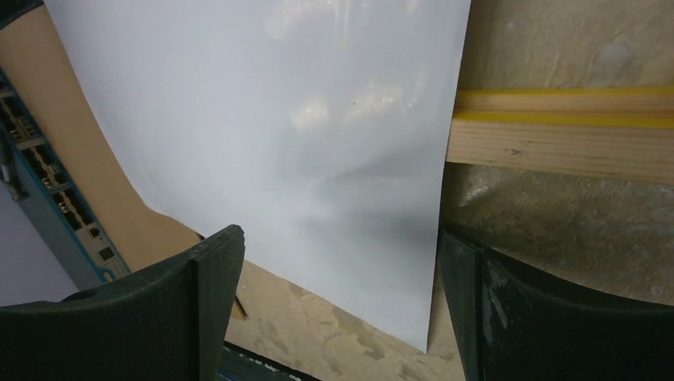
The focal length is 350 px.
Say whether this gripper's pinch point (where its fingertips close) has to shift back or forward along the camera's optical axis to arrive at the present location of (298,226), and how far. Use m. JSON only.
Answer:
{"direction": "forward", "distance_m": 0.063}

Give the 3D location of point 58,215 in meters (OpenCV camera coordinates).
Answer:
(-0.397, 0.027, 0.475)

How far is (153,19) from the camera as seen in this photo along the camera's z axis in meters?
0.195

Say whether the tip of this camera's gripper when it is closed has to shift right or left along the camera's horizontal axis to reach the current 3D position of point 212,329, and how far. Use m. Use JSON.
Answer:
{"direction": "left", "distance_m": 0.041}

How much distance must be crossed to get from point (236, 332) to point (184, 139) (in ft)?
0.772

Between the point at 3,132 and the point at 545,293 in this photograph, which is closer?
the point at 545,293

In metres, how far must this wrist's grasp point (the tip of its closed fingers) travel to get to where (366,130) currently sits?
0.046

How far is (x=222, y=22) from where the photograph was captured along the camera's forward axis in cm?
16.9

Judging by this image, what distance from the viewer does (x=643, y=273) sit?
0.112m

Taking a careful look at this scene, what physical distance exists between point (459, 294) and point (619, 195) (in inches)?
2.31

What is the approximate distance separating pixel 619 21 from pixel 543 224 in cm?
6.6

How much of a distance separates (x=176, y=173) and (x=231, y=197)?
0.206 feet

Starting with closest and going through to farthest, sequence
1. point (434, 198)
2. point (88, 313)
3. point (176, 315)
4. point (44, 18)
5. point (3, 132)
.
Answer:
point (88, 313) → point (176, 315) → point (434, 198) → point (44, 18) → point (3, 132)

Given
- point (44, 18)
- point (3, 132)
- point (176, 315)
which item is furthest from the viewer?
point (3, 132)

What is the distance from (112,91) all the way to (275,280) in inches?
7.52

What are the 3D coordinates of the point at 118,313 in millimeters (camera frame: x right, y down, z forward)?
(-44, 23, 66)

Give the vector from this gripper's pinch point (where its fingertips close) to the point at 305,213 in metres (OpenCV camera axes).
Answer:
(-0.021, -0.005, 0.053)

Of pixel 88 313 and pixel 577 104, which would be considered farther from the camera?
pixel 577 104

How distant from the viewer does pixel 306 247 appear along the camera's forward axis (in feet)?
0.720

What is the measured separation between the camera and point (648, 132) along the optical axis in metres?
0.091

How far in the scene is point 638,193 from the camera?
4.06 inches

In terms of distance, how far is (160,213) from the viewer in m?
0.334

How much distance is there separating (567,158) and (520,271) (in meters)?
0.040

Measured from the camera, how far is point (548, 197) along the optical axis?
11.9 cm

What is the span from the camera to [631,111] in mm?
94

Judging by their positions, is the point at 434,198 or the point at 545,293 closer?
the point at 545,293

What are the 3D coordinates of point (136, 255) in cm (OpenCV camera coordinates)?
(-28.6, 8.3, 47.3)
